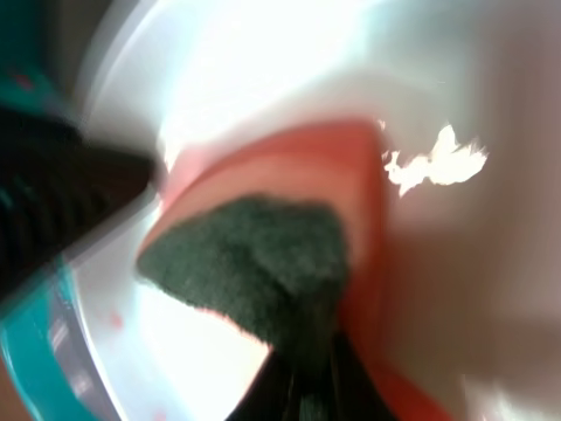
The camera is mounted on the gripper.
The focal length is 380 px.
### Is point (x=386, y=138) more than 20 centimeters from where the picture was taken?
nope

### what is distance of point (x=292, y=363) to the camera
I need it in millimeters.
around 79 millimeters

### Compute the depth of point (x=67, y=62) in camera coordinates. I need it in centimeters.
around 12.3 centimeters

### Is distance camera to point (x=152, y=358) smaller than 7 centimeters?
nope

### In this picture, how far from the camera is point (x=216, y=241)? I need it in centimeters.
around 10.6 centimeters

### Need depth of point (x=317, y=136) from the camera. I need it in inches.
around 3.4 inches

